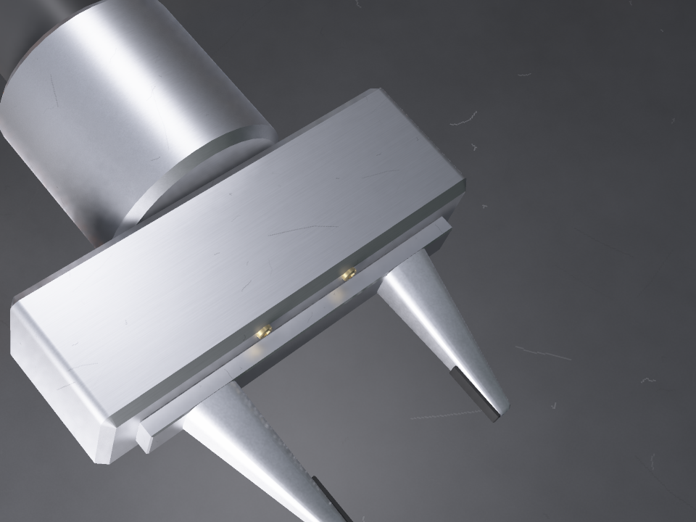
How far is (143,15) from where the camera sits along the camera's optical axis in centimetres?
36.8

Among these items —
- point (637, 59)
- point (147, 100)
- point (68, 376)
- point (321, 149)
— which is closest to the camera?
point (68, 376)

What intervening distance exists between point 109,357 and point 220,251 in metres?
0.05

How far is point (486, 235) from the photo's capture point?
0.65m

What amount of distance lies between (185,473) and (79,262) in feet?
0.87

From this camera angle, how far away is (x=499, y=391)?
367 millimetres

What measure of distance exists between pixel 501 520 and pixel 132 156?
308mm

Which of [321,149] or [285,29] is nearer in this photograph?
[321,149]

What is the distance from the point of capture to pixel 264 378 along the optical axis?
23.95 inches

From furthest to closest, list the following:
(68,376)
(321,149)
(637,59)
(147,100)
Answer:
(637,59)
(321,149)
(147,100)
(68,376)

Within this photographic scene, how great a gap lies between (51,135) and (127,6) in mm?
47

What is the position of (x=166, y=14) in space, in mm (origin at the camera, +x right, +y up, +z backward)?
(-58, 79, -379)

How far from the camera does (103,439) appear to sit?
1.074ft

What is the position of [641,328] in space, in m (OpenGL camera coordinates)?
(0.155, -0.035, -0.625)

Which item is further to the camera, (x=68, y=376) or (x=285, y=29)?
(x=285, y=29)

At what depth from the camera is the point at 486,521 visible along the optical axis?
574mm

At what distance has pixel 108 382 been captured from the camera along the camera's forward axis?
0.32m

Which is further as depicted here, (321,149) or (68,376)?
(321,149)

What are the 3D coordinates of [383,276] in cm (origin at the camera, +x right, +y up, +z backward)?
(1.1, -0.5, -37.2)

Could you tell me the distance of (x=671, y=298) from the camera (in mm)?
633

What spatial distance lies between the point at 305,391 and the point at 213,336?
0.896 ft

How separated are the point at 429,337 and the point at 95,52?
0.13m

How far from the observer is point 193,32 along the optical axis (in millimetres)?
716
